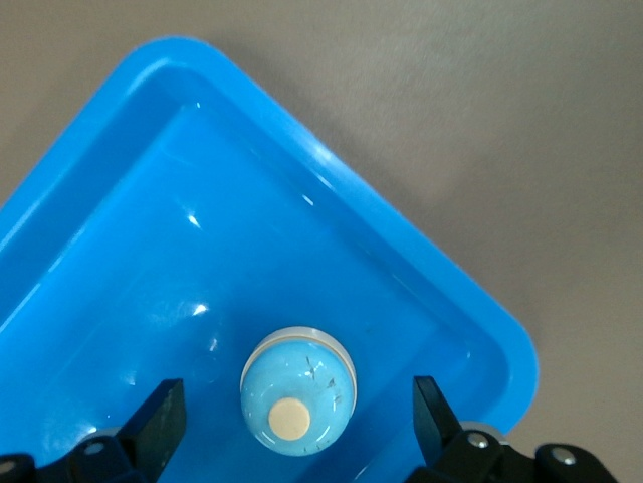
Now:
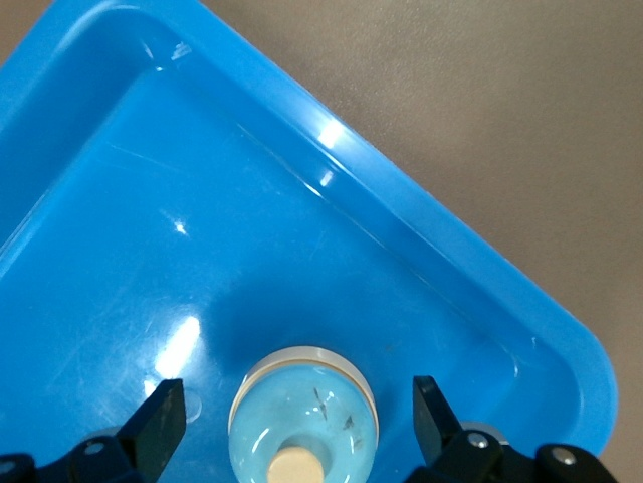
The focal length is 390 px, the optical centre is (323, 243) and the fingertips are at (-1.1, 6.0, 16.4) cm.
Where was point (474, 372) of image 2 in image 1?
[435, 352]
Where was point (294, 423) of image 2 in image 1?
[290, 382]
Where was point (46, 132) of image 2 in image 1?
[109, 154]
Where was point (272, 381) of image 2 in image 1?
[275, 351]
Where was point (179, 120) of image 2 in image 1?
[209, 145]
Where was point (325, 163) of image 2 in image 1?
[320, 186]
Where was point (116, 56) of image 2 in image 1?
[165, 98]
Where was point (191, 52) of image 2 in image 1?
[222, 97]
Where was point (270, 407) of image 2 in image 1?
[273, 371]
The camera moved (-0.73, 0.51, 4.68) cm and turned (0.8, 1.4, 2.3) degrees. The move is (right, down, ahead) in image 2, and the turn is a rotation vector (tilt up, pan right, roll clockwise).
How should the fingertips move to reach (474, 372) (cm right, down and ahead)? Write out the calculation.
Match in image 1: (435, 352)
Lens distortion: small
Corrected for the turn = (435, 352) rotated by (-0.8, -1.4, -2.3) degrees = (430, 353)
Disparity in x = 430 - 474 = -44 px
Pixels from centre = 430 - 323 = 107 px
Depth = (focal length * move right - pixels from centre * move ahead) / disparity = (390 * (-0.73) - 107 * 4.68) / (-44) = (-284.7 - 500.76) / (-44) = -785.46 / (-44) = 17.9 cm
Right of the camera = (x - centre x) * depth / focal length = (474 - 323) * 17.9 / 390 = 6.9 cm
Down from the camera = (y - centre y) * depth / focal length = (372 - 243) * 17.9 / 390 = 5.9 cm
Offset = (right, down, depth) - fingertips = (6.9, 5.9, 17.9) - (-1.1, 6.0, 16.4) = (8.0, -0.1, 1.5) cm
Between the fingers? no
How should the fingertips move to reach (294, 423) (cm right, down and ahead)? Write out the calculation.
Match in image 1: (290, 382)
Lens distortion: small
Corrected for the turn = (290, 382) rotated by (-0.8, -1.4, -2.3) degrees = (286, 390)
Disparity in y = 390 - 423 = -33 px
Pixels from centre = 390 - 243 = 147 px
Depth = (focal length * move down - pixels from centre * move ahead) / disparity = (390 * 0.51 - 147 * 4.68) / (-33) = (198.9 - 687.96) / (-33) = -489.06 / (-33) = 14.8 cm
Right of the camera = (x - centre x) * depth / focal length = (294 - 323) * 14.8 / 390 = -1.1 cm
Down from the camera = (y - centre y) * depth / focal length = (423 - 243) * 14.8 / 390 = 6.8 cm
Offset = (right, down, depth) - fingertips = (-1.1, 6.8, 14.8) - (-1.1, 6.0, 16.4) = (0.0, 0.8, -1.6) cm
Between the fingers? yes
